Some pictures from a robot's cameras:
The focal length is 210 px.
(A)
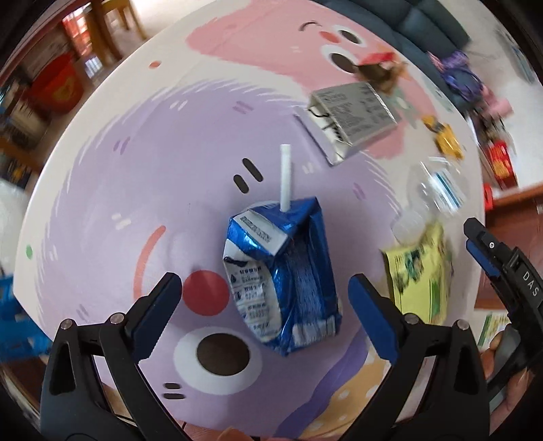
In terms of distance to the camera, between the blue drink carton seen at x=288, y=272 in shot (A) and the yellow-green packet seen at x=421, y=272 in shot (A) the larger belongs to the yellow-green packet.
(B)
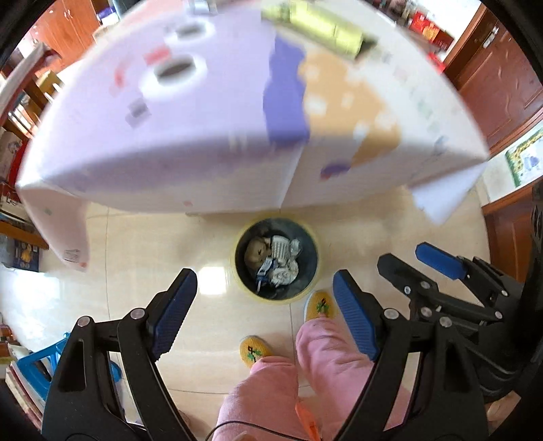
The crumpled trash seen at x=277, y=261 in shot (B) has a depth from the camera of 69 centimetres.
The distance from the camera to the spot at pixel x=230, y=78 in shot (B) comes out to 17 centimetres.
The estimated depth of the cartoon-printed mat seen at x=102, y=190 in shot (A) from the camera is 14 centimetres.
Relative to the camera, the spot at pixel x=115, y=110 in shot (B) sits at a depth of 16 centimetres.
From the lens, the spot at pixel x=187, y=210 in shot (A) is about 15 centimetres away.
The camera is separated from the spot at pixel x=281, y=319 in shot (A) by 13 centimetres.
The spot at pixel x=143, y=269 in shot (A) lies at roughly 13 centimetres from the camera.
